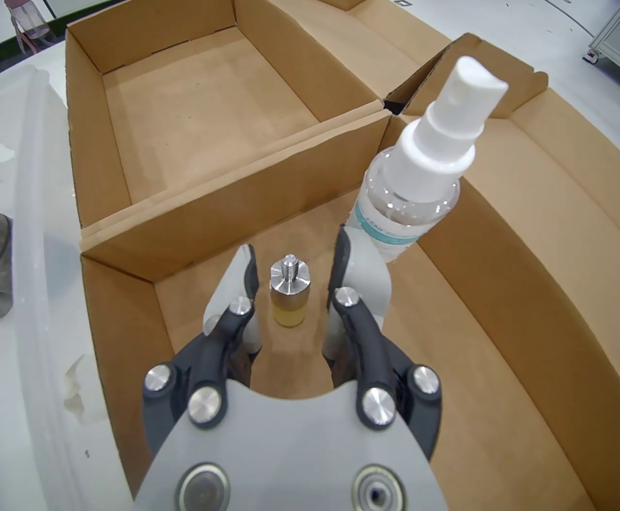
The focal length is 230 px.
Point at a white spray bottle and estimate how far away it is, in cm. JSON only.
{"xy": [410, 187], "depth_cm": 8.5}
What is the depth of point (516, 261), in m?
0.123
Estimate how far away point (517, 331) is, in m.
0.138
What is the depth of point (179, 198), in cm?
13.4
